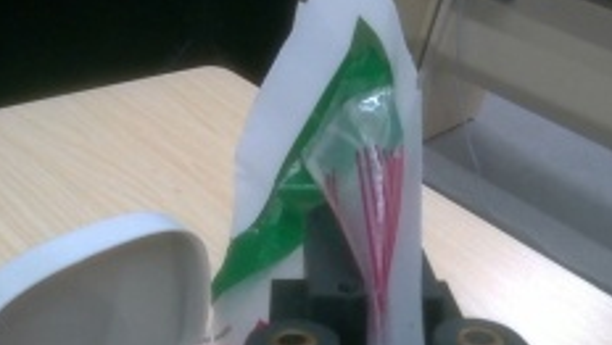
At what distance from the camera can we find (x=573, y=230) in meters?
1.795

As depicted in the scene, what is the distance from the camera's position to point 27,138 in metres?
0.493

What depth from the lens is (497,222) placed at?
5.735 feet

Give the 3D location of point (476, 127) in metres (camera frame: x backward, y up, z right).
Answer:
(-2.284, 0.174, 0.670)

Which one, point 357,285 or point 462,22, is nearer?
point 357,285

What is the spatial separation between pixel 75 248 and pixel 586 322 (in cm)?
41.4

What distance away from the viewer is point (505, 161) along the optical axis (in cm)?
209.3

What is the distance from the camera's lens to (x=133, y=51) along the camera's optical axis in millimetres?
1033

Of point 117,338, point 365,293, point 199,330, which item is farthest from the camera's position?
point 199,330

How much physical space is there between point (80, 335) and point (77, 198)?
307 millimetres

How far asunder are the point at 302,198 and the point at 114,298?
0.076m

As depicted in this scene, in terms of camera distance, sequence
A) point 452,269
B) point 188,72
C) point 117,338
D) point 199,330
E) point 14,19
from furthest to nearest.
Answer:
point 14,19, point 188,72, point 452,269, point 199,330, point 117,338

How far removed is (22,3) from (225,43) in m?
0.464

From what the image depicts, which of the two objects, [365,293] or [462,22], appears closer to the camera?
[365,293]

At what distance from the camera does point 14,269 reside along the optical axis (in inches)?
5.22

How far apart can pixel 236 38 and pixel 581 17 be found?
88.5cm

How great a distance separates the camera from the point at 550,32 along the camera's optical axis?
1546 millimetres

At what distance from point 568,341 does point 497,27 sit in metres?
1.372

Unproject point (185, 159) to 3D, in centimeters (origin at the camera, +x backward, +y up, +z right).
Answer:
(-51.6, 1.1, -10.8)

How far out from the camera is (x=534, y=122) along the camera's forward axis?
242.9 cm

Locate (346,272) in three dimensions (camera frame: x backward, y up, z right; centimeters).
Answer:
(-8.5, -1.5, 0.6)

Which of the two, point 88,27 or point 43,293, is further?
point 88,27

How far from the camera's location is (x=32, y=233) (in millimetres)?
399
